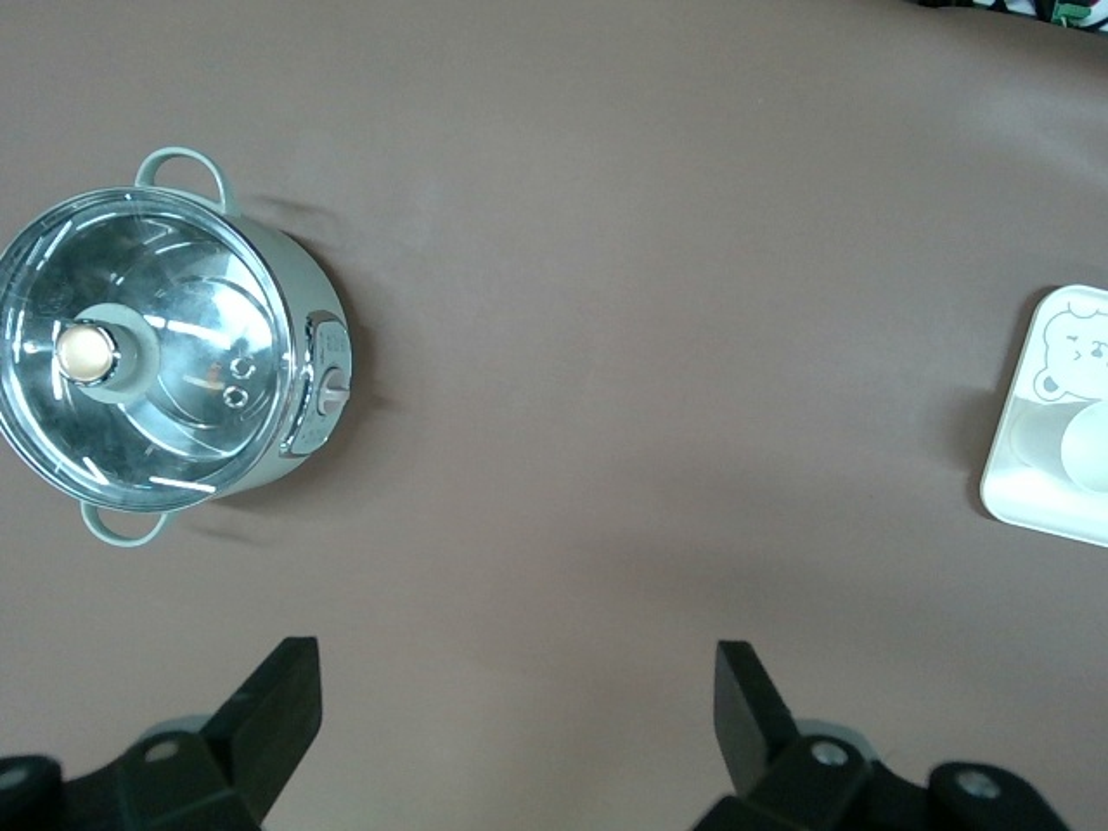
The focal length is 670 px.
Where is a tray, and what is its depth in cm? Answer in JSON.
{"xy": [1037, 492], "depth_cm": 60.6}
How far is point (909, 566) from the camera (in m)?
0.628
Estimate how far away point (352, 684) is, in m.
0.658
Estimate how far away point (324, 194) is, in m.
0.615
